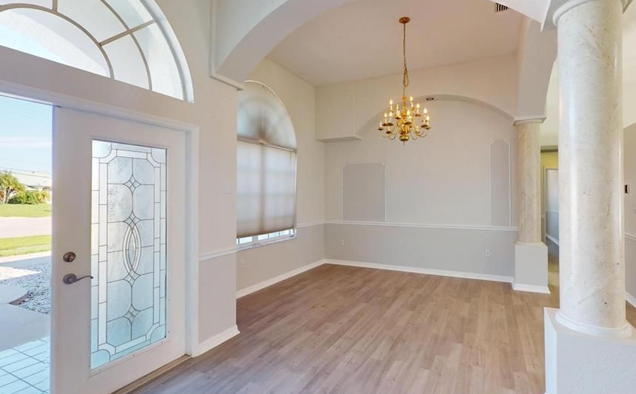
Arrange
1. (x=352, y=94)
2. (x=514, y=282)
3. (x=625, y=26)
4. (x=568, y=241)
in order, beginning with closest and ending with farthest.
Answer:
1. (x=568, y=241)
2. (x=625, y=26)
3. (x=514, y=282)
4. (x=352, y=94)

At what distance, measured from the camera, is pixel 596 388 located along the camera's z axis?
6.04 ft

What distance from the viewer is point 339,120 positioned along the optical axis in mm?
6524

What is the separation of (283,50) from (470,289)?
4.79m

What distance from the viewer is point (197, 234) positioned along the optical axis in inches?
115

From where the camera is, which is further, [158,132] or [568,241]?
[158,132]

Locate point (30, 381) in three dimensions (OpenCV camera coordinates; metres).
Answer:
(-2.34, 1.50, 2.56)

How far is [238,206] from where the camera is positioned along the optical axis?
473 centimetres

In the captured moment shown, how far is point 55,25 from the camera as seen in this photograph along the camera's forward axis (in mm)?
2072

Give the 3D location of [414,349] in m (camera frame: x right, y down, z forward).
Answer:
(0.92, 1.46, 3.14)

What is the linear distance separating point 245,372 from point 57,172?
2067 millimetres

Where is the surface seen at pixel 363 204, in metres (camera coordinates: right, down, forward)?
(0.95, 0.15, 6.75)

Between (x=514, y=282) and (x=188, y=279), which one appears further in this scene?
(x=514, y=282)

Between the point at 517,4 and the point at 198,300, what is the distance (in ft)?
11.7

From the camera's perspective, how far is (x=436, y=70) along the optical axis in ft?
18.7

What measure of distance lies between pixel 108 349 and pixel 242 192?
9.01ft

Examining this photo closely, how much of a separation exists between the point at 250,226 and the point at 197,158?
2.17 metres

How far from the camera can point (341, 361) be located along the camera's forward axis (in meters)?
2.89

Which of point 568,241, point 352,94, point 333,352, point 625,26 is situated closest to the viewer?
point 568,241

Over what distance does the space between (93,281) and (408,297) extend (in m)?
3.92

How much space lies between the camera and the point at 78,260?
2165 mm

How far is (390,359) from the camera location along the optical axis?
295 cm

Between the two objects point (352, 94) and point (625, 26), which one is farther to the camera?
point (352, 94)
